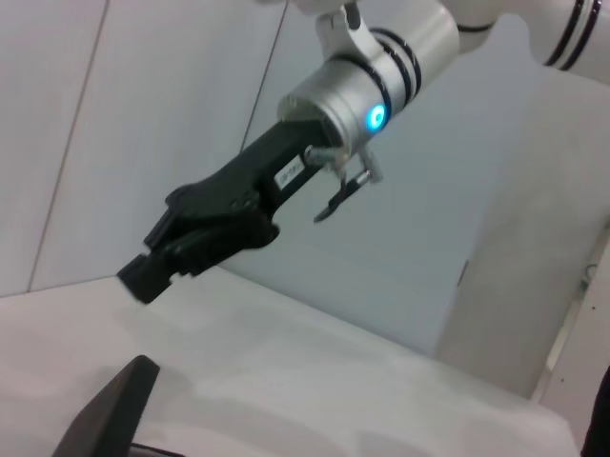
1. Which lies at a shorter distance from the camera: the spot at pixel (519, 78) or the spot at pixel (568, 367)?
The spot at pixel (519, 78).
2. Tell me the distance from the camera to the spot at pixel (597, 254).
Approx. 1883mm.
3. Where along the depth axis is the spot at pixel (72, 363), counting from the camera?
Approx. 497mm.
4. The spot at pixel (72, 363) is how far from the spot at pixel (23, 329)?
Approx. 65mm.
5. What's the straight distance from the spot at pixel (597, 254) over to the spot at pixel (550, 149)?
Approx. 370mm.
6. What's the camera depth reading for the spot at pixel (23, 329)?
Approx. 524mm.
7. camera to the spot at pixel (550, 149) distance pls
Approx. 1871mm.
8. distance camera the spot at pixel (333, 300)
Approx. 922mm.
